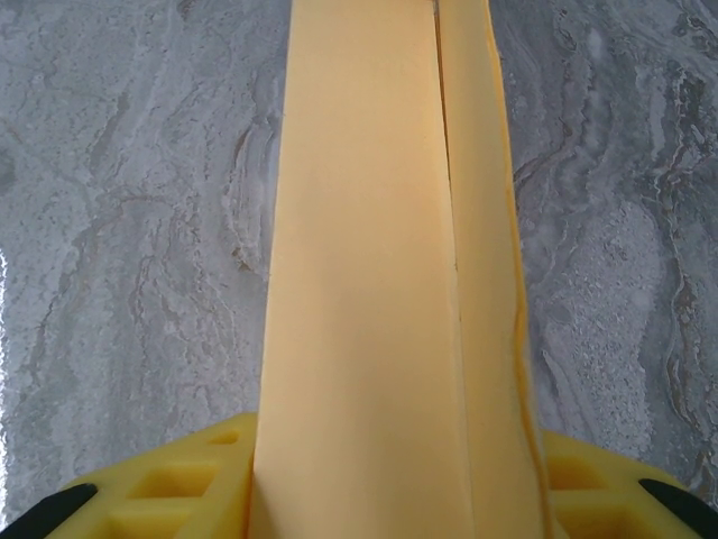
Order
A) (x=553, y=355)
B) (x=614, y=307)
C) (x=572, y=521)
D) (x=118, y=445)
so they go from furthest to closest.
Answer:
1. (x=614, y=307)
2. (x=553, y=355)
3. (x=118, y=445)
4. (x=572, y=521)

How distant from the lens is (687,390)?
0.223 meters

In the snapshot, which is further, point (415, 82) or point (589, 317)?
point (589, 317)

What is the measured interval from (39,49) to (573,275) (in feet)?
0.938

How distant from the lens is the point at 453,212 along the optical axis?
0.090 metres

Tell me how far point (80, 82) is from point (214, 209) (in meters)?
0.089

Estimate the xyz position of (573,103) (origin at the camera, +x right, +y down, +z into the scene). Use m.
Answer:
(0.141, -0.110, 0.287)

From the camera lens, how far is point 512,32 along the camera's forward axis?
0.982ft

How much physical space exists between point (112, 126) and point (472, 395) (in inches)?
7.92

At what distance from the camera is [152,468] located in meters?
0.069

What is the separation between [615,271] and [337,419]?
224mm

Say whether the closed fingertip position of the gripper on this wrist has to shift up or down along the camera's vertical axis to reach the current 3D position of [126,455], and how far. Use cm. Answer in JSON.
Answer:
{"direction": "down", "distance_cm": 3.0}

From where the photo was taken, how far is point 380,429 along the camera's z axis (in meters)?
0.072

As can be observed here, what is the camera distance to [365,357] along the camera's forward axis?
0.077 meters

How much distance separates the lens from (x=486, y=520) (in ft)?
0.205

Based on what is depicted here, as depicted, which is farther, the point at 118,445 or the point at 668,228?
the point at 668,228

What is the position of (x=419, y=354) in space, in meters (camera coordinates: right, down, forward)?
(0.010, 0.015, 0.078)

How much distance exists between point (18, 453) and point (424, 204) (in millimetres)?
157

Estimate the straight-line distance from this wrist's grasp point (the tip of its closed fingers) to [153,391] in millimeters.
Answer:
105

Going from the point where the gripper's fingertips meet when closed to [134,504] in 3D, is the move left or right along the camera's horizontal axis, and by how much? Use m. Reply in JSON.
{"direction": "left", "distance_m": 0.032}

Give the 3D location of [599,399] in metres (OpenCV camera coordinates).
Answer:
(0.115, 0.062, 0.208)

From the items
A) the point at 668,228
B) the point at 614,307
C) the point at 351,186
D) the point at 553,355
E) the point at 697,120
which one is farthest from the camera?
the point at 697,120

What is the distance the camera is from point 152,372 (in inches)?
6.47

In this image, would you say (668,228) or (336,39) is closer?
(336,39)

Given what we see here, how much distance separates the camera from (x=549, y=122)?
0.273 metres

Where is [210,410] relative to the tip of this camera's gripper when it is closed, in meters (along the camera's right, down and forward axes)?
(-0.058, 0.017, 0.071)

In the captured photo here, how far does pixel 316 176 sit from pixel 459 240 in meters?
0.032
